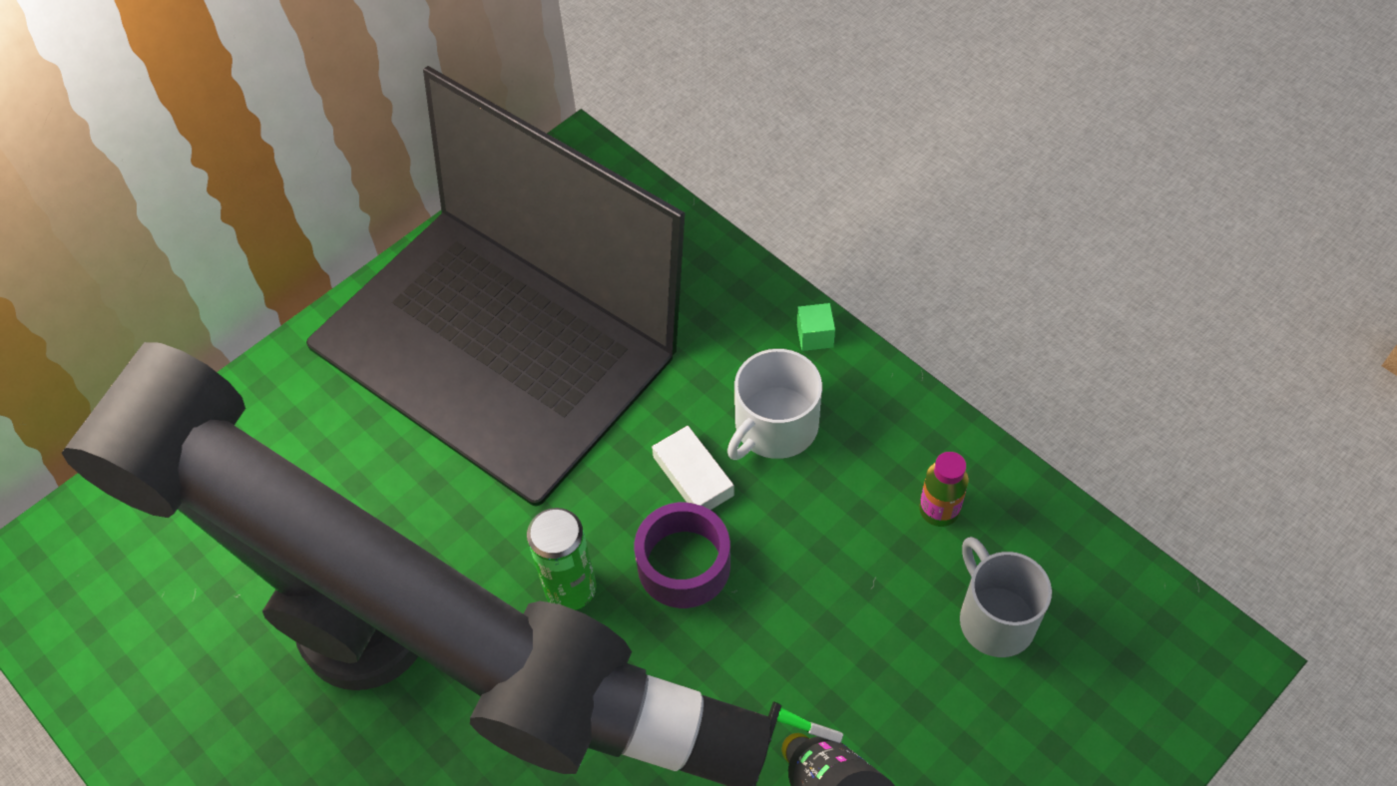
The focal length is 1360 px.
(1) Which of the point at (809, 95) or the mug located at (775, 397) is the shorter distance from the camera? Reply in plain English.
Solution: Looks like the mug located at (775, 397).
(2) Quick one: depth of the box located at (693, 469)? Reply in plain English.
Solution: The depth is 4.7 ft.
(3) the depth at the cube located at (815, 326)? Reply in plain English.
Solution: 4.9 ft from the camera.
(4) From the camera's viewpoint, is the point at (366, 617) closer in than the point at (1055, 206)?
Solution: yes
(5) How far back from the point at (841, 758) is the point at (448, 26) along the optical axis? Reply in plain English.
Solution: Estimated 1.4 ft.
